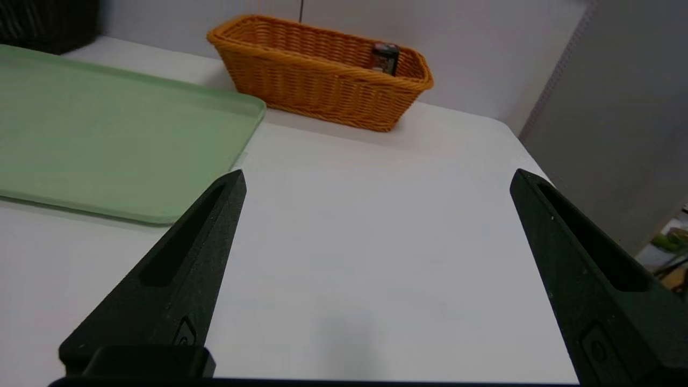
A crop window starts centred on the image; to move it farther from the grey partition, should it slide right or left? Answer: left
If this image were displayed mirrored, would the grey partition show up on the left or right half? Answer: left
